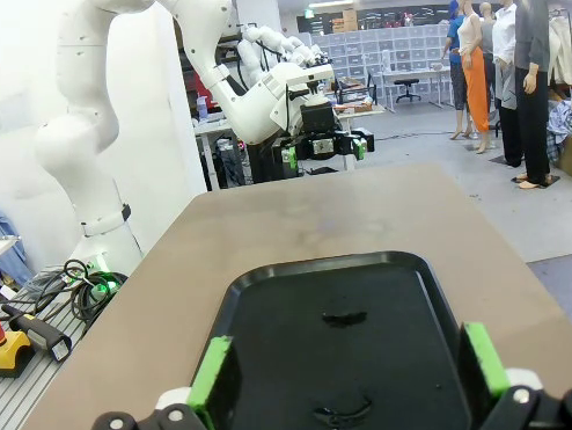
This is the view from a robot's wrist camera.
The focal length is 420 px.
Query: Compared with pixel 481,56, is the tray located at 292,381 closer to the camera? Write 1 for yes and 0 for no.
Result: 1
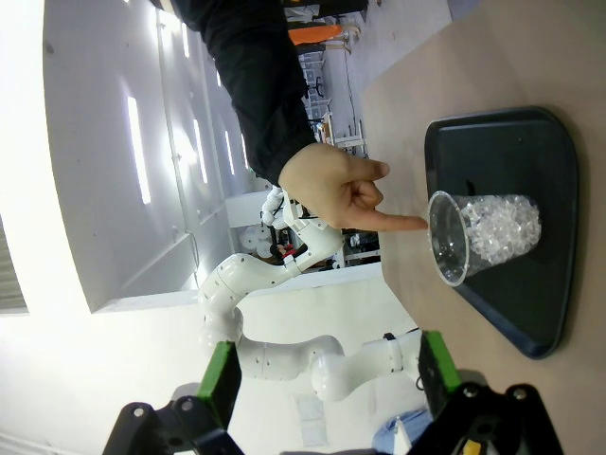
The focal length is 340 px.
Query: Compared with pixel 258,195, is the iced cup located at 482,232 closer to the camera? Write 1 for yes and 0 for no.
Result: 1
